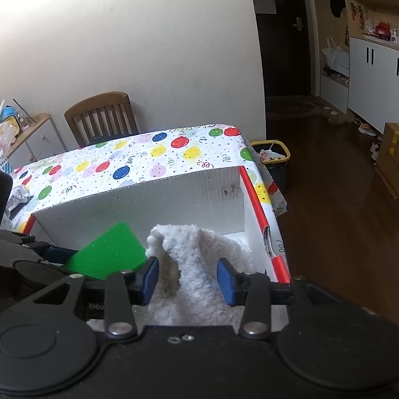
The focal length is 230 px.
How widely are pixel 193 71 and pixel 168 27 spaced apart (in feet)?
0.93

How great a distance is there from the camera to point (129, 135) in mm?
1166

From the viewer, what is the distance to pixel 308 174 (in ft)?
4.84

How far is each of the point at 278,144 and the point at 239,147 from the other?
941 millimetres

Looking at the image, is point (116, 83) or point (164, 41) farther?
point (116, 83)

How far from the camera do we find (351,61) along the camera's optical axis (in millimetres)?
1546

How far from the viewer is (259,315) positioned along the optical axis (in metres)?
0.06

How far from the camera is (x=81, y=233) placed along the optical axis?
27.2 cm

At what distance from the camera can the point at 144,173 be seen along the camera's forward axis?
1.475 feet

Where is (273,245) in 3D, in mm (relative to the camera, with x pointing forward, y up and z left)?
(170, -35, -58)

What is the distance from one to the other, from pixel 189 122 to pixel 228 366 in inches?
51.51

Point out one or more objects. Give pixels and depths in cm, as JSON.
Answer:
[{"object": "fluffy white cloth", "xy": [194, 260], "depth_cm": 12.7}]

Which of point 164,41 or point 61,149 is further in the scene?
point 61,149

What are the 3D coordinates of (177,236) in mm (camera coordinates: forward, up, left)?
(136, -23, 13)

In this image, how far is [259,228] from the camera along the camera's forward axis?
7.09 inches

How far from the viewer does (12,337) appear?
37mm

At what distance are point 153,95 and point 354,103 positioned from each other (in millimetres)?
1949

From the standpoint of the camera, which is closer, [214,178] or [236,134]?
[214,178]
